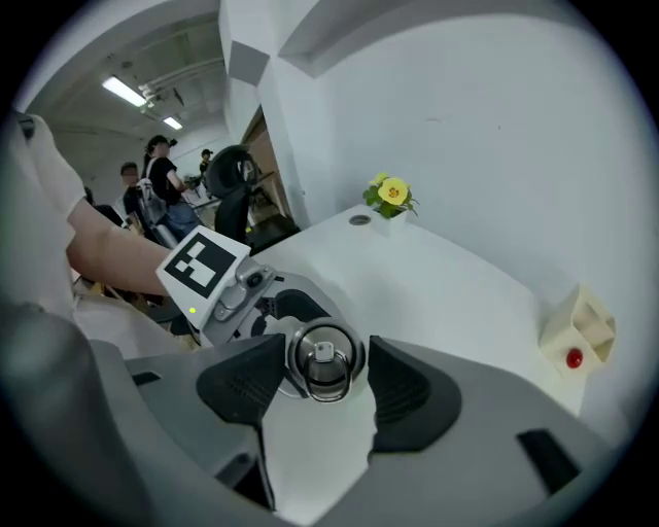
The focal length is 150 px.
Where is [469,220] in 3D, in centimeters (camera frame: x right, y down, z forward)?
(40.6, -11.7, 35.8)

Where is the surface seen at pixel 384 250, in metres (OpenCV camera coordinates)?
(0.131, -0.024, 0.362)

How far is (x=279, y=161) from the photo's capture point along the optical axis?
870 millimetres

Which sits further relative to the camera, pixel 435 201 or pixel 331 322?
pixel 435 201

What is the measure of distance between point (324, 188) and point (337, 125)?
35.0cm

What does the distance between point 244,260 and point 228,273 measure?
22mm

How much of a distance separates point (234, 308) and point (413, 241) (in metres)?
0.400

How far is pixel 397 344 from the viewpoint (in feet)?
0.254

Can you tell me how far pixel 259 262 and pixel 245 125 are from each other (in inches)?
90.49

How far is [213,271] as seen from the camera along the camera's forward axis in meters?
0.127

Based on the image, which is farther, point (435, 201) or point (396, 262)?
point (435, 201)

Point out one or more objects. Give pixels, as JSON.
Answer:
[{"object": "small ring", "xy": [325, 379]}]

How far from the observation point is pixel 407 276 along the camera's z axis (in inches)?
11.67

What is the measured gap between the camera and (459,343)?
0.604 feet

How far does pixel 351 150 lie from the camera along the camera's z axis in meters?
0.615

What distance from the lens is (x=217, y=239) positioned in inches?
5.60

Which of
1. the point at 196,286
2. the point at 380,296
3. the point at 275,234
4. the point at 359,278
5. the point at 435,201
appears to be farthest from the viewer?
the point at 275,234

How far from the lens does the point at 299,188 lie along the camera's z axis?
0.826m
